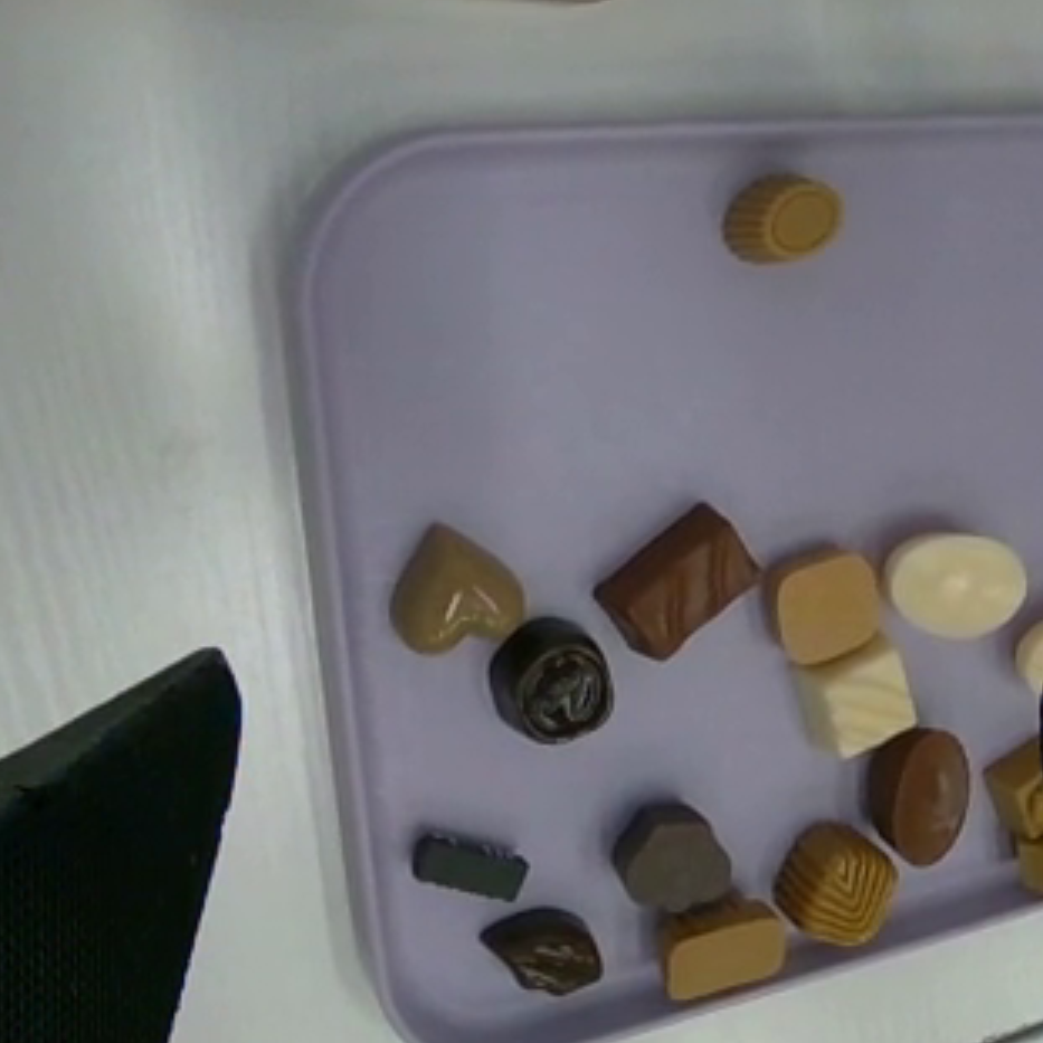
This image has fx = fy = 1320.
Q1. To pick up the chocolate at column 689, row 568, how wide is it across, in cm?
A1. 2.3 cm

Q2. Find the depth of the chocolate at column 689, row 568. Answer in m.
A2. 0.303 m

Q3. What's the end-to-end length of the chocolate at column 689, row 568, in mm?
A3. 35 mm

